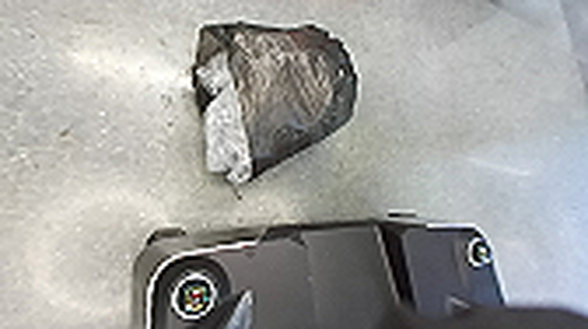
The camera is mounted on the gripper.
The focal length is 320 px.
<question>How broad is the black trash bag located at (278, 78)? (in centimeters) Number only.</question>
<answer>34.5</answer>
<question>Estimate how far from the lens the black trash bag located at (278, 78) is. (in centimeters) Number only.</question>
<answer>58.7</answer>
